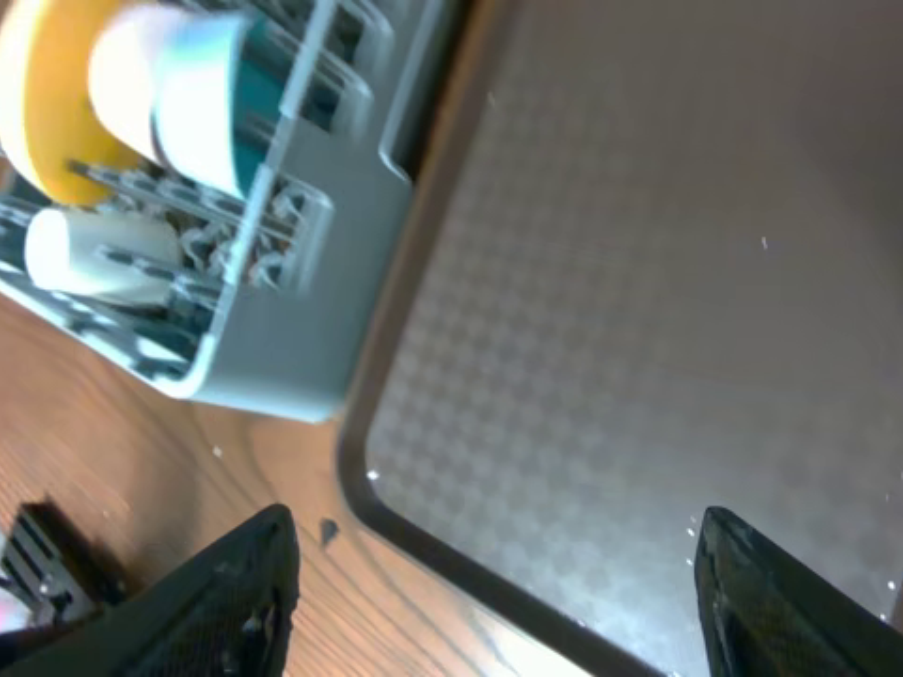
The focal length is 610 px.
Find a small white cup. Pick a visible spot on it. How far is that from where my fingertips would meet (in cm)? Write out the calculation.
Where the fingertips would meet: at (488, 560), depth ≈ 9.5 cm
Small white cup: at (70, 234), depth ≈ 42.4 cm
Forward = object depth - fingertip depth = 42.4 - 9.5 = 32.9 cm
Right of the fingertips ≈ -29.3 cm
Down from the fingertips ≈ -10.6 cm
Total distance = √(forward² + right² + down²) = √(32.9² + (-29.3)² + (-10.6)²) = 45.3 cm
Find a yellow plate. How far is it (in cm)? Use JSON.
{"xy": [53, 132], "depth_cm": 41.9}
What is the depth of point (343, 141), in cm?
35.1
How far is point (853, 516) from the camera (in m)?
0.239
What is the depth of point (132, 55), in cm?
40.0
